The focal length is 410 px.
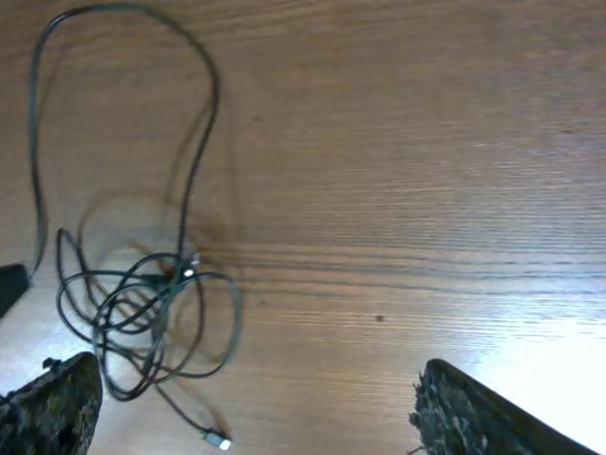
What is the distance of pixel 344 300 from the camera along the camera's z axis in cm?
28.7

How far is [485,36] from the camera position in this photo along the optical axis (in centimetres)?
23.5

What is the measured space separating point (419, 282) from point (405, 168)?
75 mm

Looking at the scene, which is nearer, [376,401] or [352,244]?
[352,244]

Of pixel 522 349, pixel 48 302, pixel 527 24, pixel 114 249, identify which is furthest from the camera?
pixel 48 302

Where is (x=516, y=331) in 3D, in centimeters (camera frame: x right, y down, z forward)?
(13.7, 6.7, 27.6)

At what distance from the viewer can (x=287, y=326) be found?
0.979ft

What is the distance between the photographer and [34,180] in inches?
11.71

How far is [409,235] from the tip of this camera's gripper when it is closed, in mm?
193

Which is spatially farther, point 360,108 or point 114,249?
point 114,249

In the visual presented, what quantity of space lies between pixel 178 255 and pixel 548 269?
24.2 cm

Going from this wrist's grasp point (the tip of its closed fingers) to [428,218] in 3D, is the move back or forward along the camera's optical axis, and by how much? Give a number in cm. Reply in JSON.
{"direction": "forward", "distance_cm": 17.1}

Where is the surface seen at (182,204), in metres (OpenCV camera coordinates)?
(-0.086, -0.017, 0.285)

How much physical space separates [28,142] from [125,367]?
0.640 ft

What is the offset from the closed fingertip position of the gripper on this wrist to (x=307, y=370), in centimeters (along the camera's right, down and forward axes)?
(1.2, 7.2, 21.1)

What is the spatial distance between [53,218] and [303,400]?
240 mm

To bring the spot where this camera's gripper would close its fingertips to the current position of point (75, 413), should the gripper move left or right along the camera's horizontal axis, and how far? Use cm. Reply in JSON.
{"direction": "left", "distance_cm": 3.7}

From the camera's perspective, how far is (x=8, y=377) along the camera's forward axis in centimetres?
35.4

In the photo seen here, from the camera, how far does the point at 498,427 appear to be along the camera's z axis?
6.8cm

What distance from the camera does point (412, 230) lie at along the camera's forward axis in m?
0.268

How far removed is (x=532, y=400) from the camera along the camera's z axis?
286mm

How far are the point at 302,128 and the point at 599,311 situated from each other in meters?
0.213

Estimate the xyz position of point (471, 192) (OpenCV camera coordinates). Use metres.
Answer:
(0.101, -0.021, 0.257)

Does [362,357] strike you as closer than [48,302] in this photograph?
Yes

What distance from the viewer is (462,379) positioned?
0.082 metres

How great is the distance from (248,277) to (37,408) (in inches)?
8.97

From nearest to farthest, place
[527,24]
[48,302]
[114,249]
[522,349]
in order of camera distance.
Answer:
[527,24]
[522,349]
[114,249]
[48,302]
